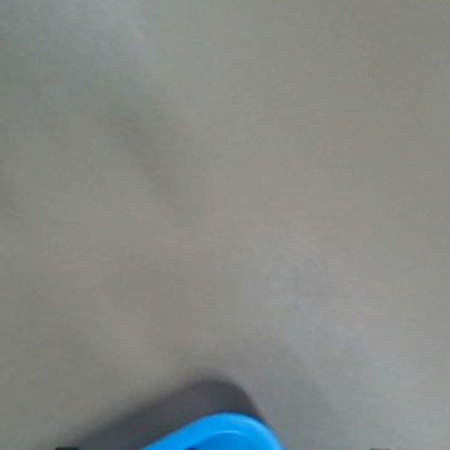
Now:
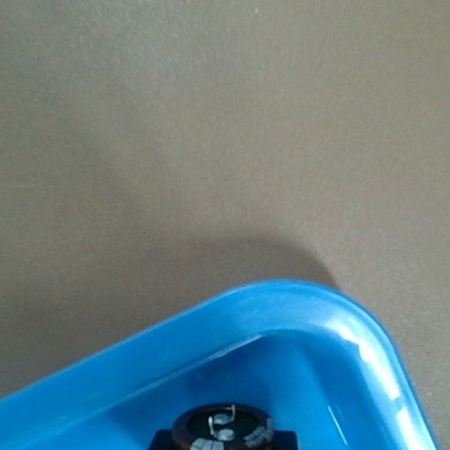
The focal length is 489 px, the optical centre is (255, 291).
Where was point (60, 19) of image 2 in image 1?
[116, 296]
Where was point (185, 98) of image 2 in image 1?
[175, 324]
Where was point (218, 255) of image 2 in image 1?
[193, 390]
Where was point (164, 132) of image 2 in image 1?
[165, 339]
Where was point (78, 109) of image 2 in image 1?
[125, 333]
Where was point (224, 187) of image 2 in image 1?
[195, 361]
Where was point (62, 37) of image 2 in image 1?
[116, 303]
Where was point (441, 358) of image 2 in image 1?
[303, 426]
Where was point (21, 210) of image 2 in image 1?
[99, 378]
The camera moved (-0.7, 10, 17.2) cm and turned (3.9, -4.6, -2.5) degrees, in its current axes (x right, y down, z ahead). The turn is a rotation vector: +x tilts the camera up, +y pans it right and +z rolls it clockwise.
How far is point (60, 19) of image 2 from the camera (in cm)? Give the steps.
Match in image 1: (116, 296)
Lens distortion: small
Corrected for the turn = (116, 296) rotated by (-3.9, 4.6, 2.5) degrees = (156, 324)
Disparity in y = 324 - 19 = 305 px
Pixels from centre = 324 - 291 = 33 px
Depth = (focal length * move down - pixels from centre * move ahead) / disparity = (489 * 10 - 33 * 17.2) / 305 = (4890 - 567.6) / 305 = 4322.4 / 305 = 14.2 cm
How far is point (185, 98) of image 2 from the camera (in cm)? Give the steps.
Match in image 1: (175, 324)
Lens distortion: small
Corrected for the turn = (175, 324) rotated by (-3.9, 4.6, 2.5) degrees = (212, 354)
Disparity in y = 354 - 98 = 256 px
Pixels from centre = 354 - 291 = 63 px
Depth = (focal length * move down - pixels from centre * move ahead) / disparity = (489 * 10 - 63 * 17.2) / 256 = (4890 - 1083.6) / 256 = 3806.4 / 256 = 14.9 cm
